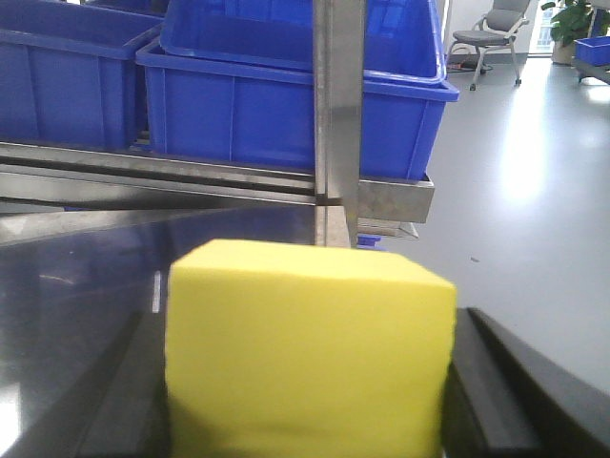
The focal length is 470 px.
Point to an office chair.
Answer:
[486,37]

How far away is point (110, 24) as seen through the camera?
86.6cm

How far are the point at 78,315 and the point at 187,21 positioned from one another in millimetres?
513

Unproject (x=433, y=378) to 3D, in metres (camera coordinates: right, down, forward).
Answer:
(0.024, 0.032, 0.090)

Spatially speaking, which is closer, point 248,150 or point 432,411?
point 432,411

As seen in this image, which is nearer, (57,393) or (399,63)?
(57,393)

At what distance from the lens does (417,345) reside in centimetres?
8.8

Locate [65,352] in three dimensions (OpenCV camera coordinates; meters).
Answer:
(-0.219, 0.128, 0.435)

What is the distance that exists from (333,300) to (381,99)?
62.1cm

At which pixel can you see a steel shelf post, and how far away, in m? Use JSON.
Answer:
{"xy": [338, 114], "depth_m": 0.618}

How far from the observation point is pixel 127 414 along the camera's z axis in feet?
0.248

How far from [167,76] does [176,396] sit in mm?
652

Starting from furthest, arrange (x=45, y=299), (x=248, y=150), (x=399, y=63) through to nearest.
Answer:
(x=399, y=63)
(x=248, y=150)
(x=45, y=299)

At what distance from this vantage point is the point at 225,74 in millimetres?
661

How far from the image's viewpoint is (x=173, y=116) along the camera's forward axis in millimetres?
705

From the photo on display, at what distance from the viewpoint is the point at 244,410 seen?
8.7cm

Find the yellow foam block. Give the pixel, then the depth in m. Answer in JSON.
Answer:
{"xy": [306, 353], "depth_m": 0.086}

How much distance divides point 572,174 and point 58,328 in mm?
2550

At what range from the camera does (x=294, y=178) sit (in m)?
0.711

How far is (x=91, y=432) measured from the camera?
0.236ft
